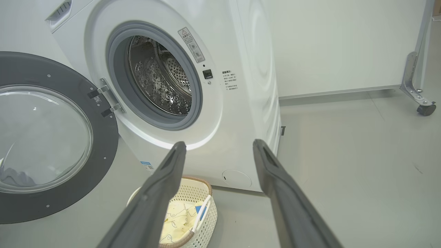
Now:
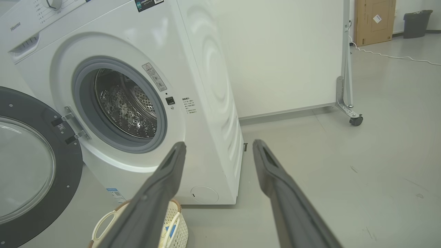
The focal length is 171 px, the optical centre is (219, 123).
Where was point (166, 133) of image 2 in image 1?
[200, 110]
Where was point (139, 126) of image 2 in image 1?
[172, 102]
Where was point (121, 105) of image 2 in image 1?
[154, 79]
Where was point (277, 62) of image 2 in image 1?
[332, 32]
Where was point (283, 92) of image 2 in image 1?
[334, 70]
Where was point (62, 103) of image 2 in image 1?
[97, 74]
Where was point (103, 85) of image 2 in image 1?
[136, 57]
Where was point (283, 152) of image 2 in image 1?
[328, 141]
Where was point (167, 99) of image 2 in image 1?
[204, 72]
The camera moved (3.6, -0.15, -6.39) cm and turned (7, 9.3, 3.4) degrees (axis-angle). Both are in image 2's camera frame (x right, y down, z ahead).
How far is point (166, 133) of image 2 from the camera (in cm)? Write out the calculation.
Same point in image 1: (200, 110)
Lens distortion: small
Corrected for the turn = (200, 110) rotated by (-7, -9.3, -3.4) degrees = (171, 133)
Shift in x = 171 - 166 = 5 px, too small to triangulate
Estimated depth ≈ 54.0 cm
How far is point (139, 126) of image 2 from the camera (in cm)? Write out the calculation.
Same point in image 1: (172, 102)
Lens distortion: small
Corrected for the turn = (172, 102) rotated by (-7, -9.3, -3.4) degrees = (140, 126)
Shift in x = 140 - 139 = 1 px, too small to triangulate
Estimated depth ≈ 65.0 cm
